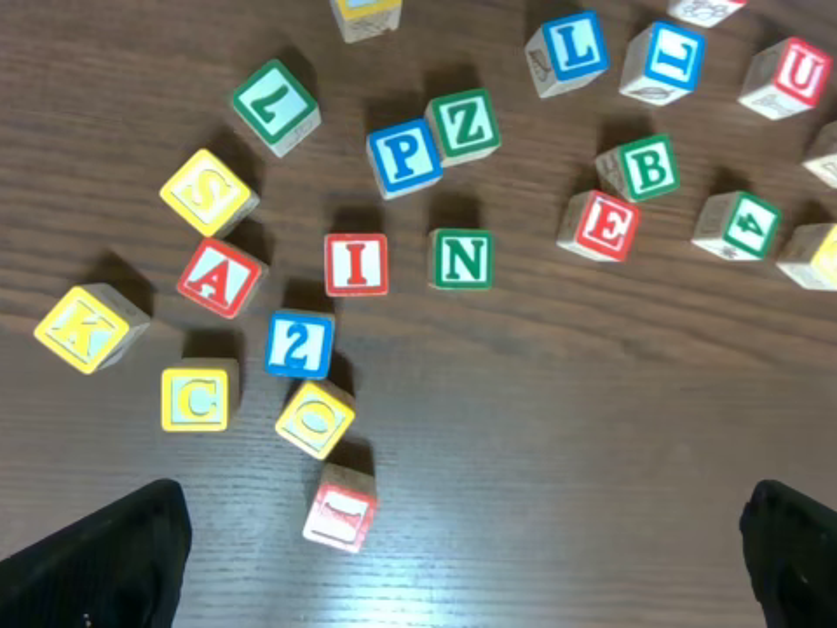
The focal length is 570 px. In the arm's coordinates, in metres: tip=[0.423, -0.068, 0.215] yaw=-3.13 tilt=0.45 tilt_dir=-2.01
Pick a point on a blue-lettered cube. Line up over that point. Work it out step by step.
Blue-lettered cube: at (660, 77)
Where the gripper would land: (375, 353)
Error right in the image ≈ 0.145 m
Error up in the image ≈ 0.148 m
Image right, in the arm's axes = (cos(yaw), sin(yaw)) = (cos(-3.13), sin(-3.13)) = (-1.000, -0.012)
Image up, in the arm's axes = (-sin(yaw), cos(yaw)) = (0.012, -1.000)
Move = error right * image right + error up * image up = 0.145 * (-1.000, -0.012) + 0.148 * (0.012, -1.000) = (-0.143, -0.150) m
Goal = tip + move = (0.423, -0.068) + (-0.143, -0.150) = (0.280, -0.218) m
Length of the move = sqrt((-0.143)^2 + (-0.150)^2) = 0.207 m
Lined up already (within 0.02 m)? 0.207 >= 0.02, so no
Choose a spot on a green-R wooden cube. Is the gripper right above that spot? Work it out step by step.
Green-R wooden cube: at (272, 102)
Where the gripper would land: (375, 353)
Error right in the image ≈ -0.050 m
Error up in the image ≈ 0.123 m
Image right, in the arm's axes = (cos(yaw), sin(yaw)) = (cos(-3.13), sin(-3.13)) = (-1.000, -0.012)
Image up, in the arm's axes = (-sin(yaw), cos(yaw)) = (0.012, -1.000)
Move = error right * image right + error up * image up = -0.050 * (-1.000, -0.012) + 0.123 * (0.012, -1.000) = (0.051, -0.122) m
Goal = tip + move = (0.423, -0.068) + (0.051, -0.122) = (0.474, -0.190) m
Length of the move = sqrt(0.051^2 + (-0.122)^2) = 0.132 m
Lined up (within 0.02 m)? 0.132 >= 0.02, so no
